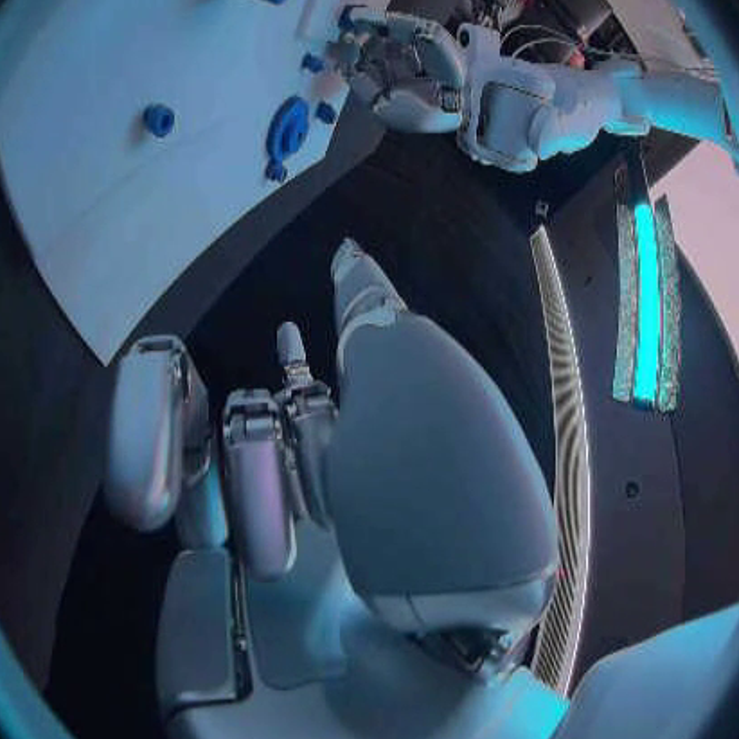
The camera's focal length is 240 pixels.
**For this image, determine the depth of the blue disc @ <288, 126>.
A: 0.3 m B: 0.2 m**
B: 0.2 m

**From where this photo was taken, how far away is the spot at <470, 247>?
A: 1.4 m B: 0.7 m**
A: 1.4 m

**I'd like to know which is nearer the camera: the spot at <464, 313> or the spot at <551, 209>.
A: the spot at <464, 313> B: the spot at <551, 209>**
A: the spot at <464, 313>

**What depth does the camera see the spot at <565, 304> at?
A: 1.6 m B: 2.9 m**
A: 1.6 m

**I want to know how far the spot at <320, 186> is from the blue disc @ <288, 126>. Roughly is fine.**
0.3 m

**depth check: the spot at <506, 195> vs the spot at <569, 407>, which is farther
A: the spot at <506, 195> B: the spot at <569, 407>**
A: the spot at <506, 195>

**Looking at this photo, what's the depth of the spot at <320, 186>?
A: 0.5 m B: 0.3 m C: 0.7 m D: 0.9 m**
A: 0.5 m

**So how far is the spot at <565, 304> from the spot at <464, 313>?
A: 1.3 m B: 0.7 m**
A: 1.3 m

